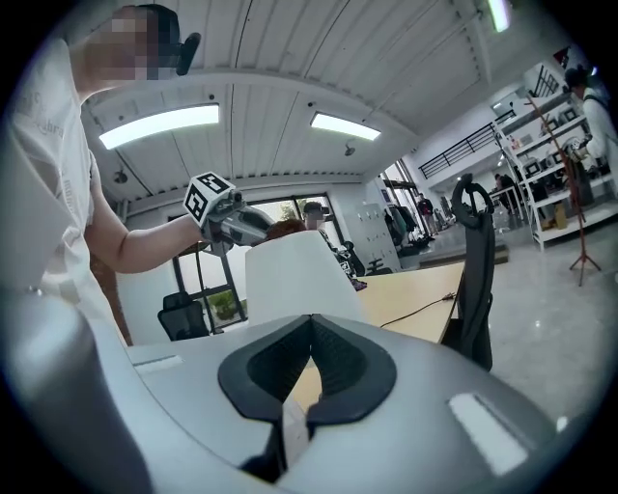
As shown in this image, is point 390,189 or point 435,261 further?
point 390,189

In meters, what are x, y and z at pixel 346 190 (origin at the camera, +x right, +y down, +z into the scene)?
(0.914, -1.423, 3.696)

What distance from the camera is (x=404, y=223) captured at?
11.637ft

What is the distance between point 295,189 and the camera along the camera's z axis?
3144 mm

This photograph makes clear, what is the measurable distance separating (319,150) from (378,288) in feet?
8.630

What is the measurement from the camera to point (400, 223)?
357.7cm

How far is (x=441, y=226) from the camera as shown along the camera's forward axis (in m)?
4.868

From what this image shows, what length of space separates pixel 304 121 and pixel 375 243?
8.452 ft

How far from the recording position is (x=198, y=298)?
2.120 meters

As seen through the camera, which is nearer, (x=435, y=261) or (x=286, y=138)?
(x=286, y=138)

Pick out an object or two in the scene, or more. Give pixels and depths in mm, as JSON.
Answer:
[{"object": "cloth", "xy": [287, 228], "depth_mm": 235}, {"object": "lamp", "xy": [298, 274], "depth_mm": 189}]

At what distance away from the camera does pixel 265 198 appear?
9.951 feet

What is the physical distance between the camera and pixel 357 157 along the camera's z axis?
3063 mm

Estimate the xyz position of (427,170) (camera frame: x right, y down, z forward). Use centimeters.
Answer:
(471.3, -301.8, 467.4)

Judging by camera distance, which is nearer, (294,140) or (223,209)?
(223,209)

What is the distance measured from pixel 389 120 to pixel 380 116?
0.774 ft

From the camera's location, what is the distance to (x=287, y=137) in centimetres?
195.5

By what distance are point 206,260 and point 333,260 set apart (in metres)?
2.913
